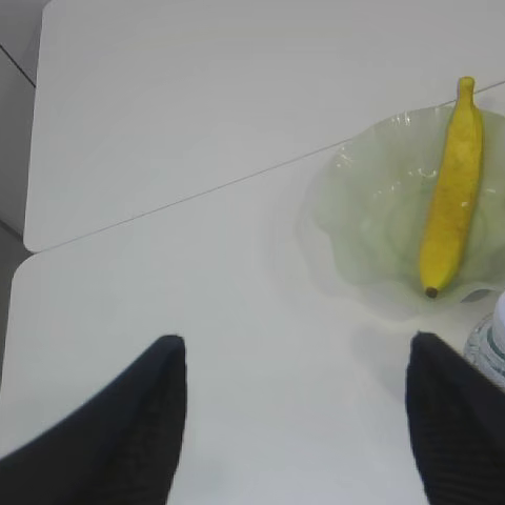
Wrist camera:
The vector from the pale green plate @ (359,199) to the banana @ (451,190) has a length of 3.5 inches.
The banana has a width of 1.5 inches.
